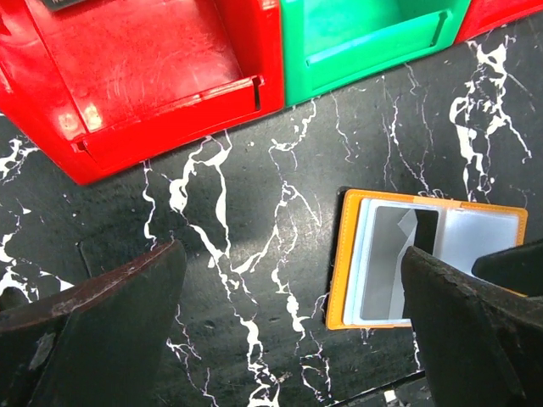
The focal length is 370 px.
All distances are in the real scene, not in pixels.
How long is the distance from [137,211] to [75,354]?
0.162 metres

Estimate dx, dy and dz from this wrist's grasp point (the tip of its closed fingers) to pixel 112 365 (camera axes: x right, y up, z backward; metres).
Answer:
(-0.047, -0.021, 0.056)

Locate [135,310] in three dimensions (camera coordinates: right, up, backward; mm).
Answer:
(-38, -30, -105)

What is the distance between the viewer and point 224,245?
0.810 feet

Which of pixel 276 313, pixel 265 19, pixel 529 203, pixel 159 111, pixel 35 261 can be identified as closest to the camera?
pixel 265 19

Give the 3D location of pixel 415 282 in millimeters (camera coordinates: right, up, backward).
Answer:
(51, -28, -125)

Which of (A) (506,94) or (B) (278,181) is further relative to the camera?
(A) (506,94)

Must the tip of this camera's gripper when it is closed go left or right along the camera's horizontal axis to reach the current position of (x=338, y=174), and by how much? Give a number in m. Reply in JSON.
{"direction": "right", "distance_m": 0.040}

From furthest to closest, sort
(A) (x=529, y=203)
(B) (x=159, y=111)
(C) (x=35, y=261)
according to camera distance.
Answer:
1. (A) (x=529, y=203)
2. (C) (x=35, y=261)
3. (B) (x=159, y=111)

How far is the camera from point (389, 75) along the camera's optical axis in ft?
0.844

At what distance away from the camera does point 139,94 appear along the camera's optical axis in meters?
0.221

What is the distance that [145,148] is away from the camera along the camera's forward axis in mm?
196

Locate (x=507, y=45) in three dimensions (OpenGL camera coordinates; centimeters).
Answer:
(18.6, 12.5, -27.5)

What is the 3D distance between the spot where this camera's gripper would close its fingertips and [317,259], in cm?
11.8

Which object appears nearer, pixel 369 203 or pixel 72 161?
pixel 72 161

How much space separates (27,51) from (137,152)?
0.216ft

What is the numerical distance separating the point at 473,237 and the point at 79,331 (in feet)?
0.910

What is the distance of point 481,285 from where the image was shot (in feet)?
0.313

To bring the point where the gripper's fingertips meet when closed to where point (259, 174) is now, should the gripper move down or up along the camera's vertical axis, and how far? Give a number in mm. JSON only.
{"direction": "up", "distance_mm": 39}

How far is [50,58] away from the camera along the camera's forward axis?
0.206 m

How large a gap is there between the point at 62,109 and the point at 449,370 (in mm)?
204

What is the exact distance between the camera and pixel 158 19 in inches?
8.58

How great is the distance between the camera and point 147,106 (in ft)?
0.729

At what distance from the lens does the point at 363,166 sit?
0.857ft

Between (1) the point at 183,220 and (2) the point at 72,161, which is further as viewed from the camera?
(1) the point at 183,220

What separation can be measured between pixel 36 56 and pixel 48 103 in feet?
0.117

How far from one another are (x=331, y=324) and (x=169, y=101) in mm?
186
